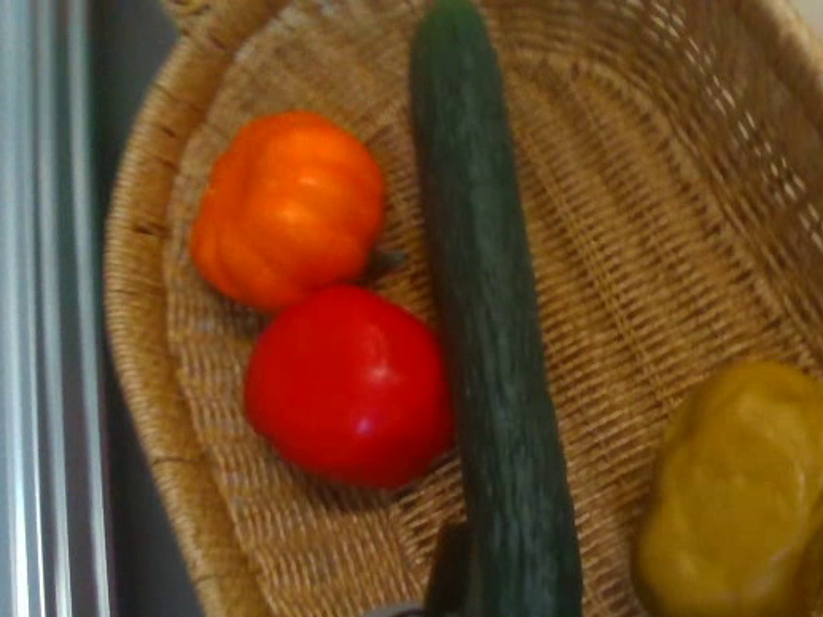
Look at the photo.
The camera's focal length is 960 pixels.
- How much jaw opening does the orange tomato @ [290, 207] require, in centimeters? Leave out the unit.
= 7.0
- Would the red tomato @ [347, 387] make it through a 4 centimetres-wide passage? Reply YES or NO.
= NO
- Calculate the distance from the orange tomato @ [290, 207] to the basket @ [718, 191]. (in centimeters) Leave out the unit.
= 15.6
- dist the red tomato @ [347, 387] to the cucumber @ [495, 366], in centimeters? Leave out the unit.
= 5.1
